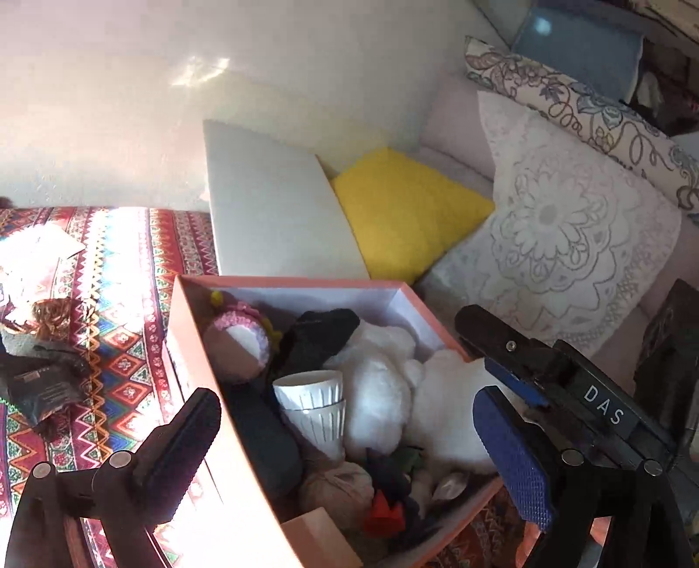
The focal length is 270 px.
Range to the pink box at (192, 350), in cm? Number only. 19.6
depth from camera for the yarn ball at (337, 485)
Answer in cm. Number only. 19.5
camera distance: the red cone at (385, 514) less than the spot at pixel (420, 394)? Yes.
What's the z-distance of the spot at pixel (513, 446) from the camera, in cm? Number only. 6.4
